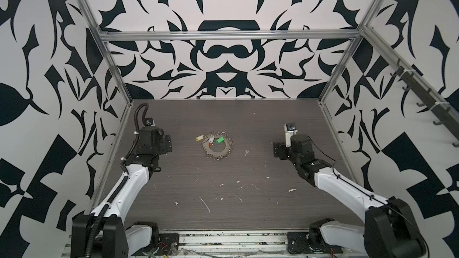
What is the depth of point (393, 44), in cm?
78.5
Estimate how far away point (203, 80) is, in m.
1.175
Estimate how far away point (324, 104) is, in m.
1.278
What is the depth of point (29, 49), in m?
0.614
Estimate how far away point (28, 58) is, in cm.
60.6
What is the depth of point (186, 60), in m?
1.071
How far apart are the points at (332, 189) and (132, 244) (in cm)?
55.6
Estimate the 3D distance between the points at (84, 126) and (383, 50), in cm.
125.0
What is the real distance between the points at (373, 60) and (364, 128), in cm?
29.8
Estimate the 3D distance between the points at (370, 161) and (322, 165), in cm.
44.6
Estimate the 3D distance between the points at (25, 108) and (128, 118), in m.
0.592
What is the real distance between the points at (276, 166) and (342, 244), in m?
0.416
